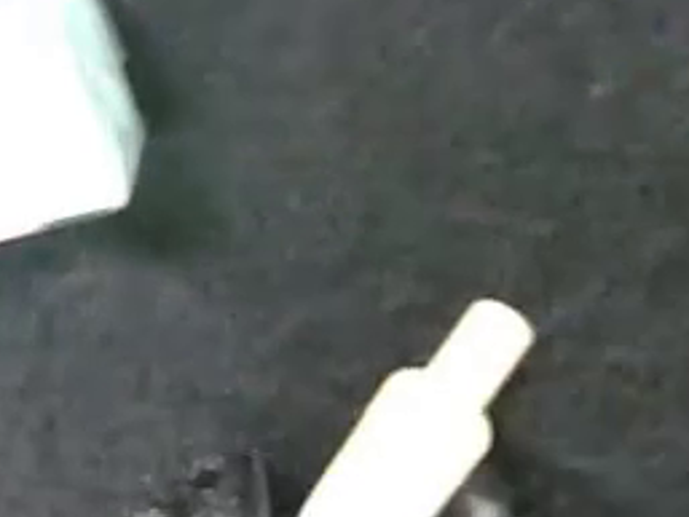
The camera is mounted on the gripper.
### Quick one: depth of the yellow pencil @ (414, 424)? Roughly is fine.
11cm

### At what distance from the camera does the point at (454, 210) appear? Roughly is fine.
11cm

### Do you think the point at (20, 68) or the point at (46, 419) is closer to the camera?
the point at (20, 68)

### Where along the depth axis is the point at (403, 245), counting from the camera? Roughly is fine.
11cm

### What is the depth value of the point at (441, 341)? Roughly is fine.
11cm

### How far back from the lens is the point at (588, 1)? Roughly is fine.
10cm

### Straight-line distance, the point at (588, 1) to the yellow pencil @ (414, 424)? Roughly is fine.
4cm

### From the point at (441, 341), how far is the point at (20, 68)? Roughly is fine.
4cm

